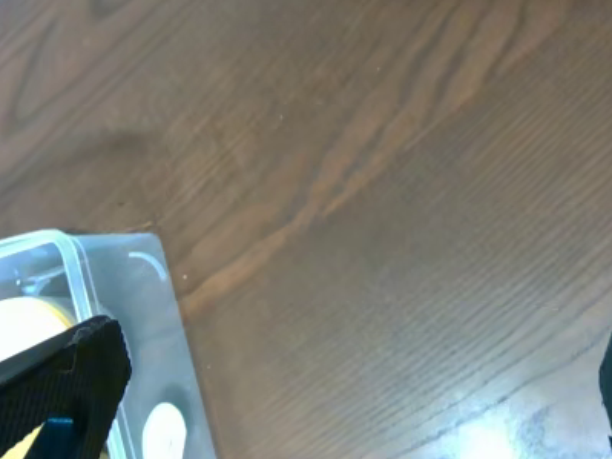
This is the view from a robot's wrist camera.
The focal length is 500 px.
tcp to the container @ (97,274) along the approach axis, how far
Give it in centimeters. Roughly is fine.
18 centimeters
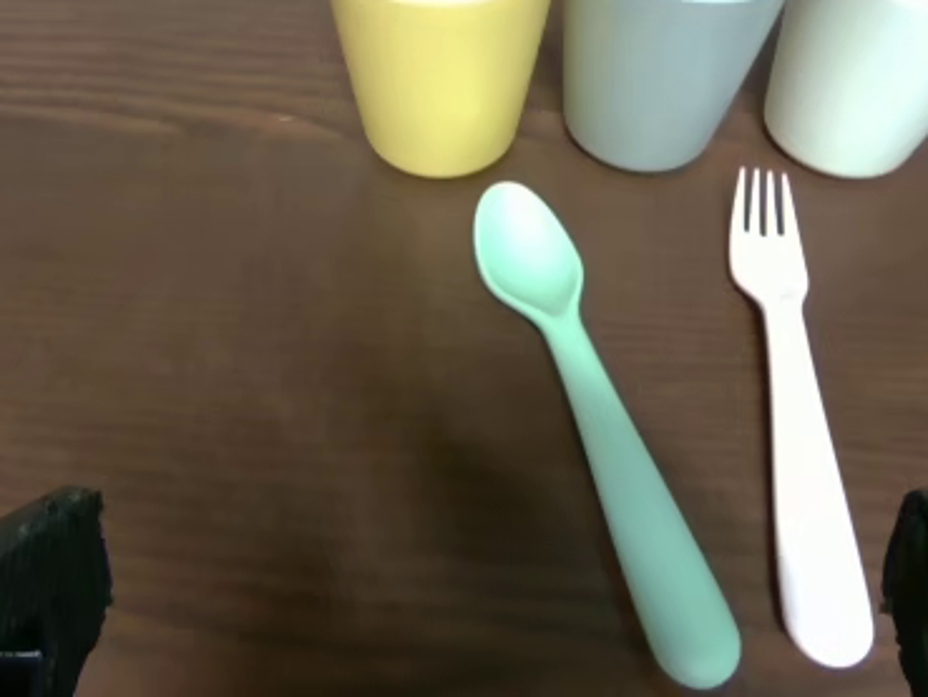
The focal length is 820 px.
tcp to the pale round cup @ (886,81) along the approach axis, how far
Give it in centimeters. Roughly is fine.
19 centimeters
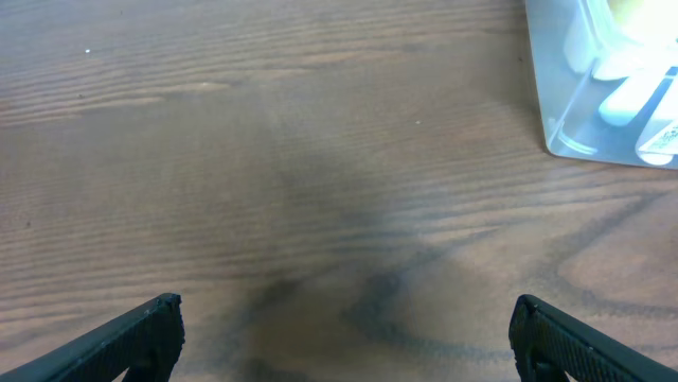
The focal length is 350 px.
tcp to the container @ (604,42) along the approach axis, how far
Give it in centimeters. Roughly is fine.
11 centimeters
